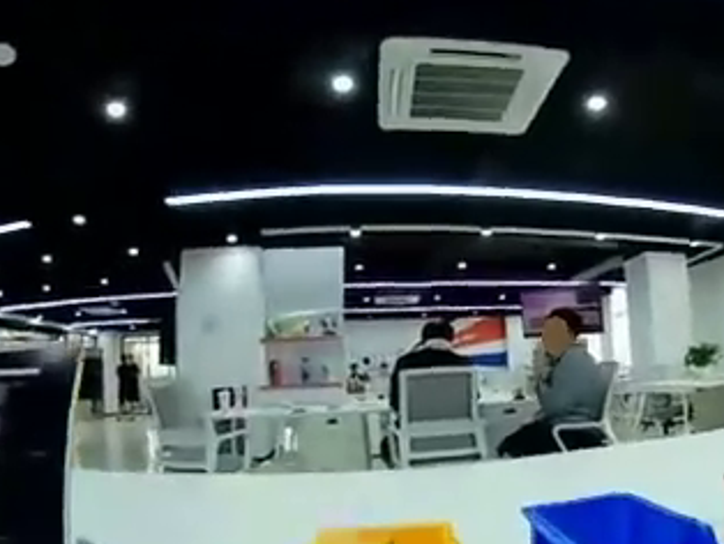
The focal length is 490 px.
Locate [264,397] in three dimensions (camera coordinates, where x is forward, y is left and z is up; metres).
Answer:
(3.914, 0.855, -0.986)

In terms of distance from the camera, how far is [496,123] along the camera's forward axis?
282.5 cm

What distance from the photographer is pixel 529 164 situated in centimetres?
388.3

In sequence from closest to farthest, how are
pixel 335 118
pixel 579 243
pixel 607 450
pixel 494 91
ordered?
pixel 607 450 → pixel 494 91 → pixel 335 118 → pixel 579 243

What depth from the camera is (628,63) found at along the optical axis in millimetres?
2453

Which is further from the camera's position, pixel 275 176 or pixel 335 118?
pixel 275 176

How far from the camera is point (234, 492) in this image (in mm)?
858

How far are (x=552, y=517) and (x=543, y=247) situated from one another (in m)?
5.264

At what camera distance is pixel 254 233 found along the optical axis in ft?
17.773

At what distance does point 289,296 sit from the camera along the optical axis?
4.245 m

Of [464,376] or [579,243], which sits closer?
[464,376]

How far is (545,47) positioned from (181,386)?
260.6 centimetres

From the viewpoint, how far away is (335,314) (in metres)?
4.151

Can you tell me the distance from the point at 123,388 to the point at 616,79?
17.184ft

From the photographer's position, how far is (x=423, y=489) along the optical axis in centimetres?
80.8

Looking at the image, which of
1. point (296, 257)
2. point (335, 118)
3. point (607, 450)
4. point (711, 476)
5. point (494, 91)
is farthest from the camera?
point (296, 257)

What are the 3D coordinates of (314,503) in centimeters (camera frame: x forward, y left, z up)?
(75.5, 10.1, -37.5)

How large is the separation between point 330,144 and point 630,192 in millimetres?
2833

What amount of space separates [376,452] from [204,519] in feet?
8.945

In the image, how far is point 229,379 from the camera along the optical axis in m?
4.950

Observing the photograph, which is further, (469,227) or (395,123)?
(469,227)

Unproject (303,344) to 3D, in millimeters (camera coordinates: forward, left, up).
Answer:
(4038, 505, -582)

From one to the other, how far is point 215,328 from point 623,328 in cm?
468.5
